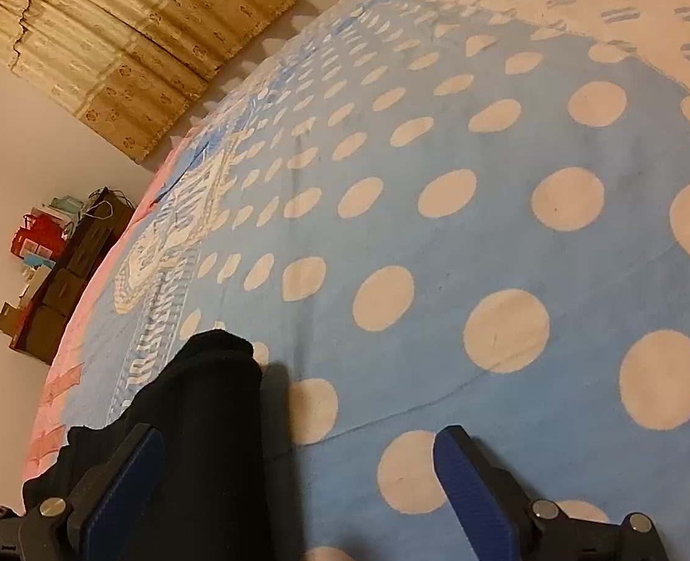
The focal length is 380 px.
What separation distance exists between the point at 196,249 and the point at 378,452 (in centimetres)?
33.2

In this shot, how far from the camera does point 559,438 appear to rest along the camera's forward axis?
3.73 inches

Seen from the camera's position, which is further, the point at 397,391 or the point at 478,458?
the point at 397,391

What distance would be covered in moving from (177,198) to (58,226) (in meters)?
2.312

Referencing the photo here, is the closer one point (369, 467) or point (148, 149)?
point (369, 467)

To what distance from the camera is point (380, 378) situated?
147 mm

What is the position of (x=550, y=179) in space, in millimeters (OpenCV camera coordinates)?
(84, -43, 135)

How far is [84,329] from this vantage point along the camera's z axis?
1.913ft

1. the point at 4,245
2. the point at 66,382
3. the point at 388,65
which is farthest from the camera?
the point at 4,245

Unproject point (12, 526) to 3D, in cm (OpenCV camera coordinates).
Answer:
(-7.5, 5.5, 4.6)

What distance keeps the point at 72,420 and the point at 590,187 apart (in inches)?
23.54

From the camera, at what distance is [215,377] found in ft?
0.543

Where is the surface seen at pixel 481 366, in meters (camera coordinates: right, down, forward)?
(0.048, 0.028, 0.123)

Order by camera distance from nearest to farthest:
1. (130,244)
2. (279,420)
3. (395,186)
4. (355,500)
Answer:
(355,500), (279,420), (395,186), (130,244)

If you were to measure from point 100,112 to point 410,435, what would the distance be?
2.624m

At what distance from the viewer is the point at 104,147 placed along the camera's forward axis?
210.6 centimetres

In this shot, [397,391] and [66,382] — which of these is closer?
[397,391]

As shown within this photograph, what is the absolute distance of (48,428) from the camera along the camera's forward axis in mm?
461

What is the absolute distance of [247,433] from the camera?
157 mm

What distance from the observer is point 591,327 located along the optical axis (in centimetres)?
10.3

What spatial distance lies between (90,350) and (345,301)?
537mm

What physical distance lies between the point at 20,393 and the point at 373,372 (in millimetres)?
2540

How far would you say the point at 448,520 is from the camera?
0.341ft
